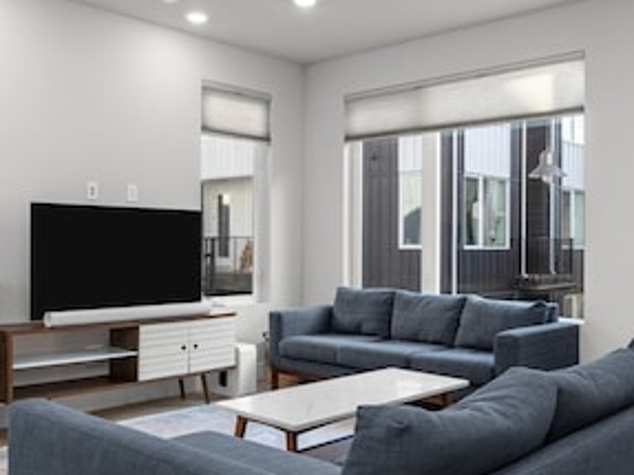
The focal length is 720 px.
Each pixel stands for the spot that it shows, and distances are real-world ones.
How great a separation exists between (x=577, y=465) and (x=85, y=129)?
398cm

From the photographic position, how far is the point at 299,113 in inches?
250

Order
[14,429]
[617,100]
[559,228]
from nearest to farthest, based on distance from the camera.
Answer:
[14,429] < [617,100] < [559,228]

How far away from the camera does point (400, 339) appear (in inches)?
204

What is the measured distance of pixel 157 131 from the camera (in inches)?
204

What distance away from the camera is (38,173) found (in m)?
4.56

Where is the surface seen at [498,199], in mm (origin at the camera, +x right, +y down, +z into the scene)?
(1585, -325, 6292)

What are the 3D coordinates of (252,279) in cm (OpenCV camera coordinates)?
(-54, 36, 614)

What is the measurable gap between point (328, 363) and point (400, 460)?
3619mm

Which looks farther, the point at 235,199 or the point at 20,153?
the point at 235,199

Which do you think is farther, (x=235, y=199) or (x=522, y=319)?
(x=235, y=199)

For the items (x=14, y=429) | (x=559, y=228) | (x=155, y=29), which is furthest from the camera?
(x=559, y=228)

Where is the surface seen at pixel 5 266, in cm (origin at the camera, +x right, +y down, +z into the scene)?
(-188, 18, 440)

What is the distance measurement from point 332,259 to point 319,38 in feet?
5.91

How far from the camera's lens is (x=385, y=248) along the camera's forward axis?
6.06 meters

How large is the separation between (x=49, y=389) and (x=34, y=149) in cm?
148

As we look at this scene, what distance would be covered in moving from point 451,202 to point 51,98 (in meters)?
3.10

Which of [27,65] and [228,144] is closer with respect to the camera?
[27,65]

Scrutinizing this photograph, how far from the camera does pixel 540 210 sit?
6.42 m

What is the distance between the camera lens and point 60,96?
4678 mm

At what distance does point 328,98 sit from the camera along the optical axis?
20.3 feet

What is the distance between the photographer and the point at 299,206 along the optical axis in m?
6.34

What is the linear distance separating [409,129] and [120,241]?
2.37 meters
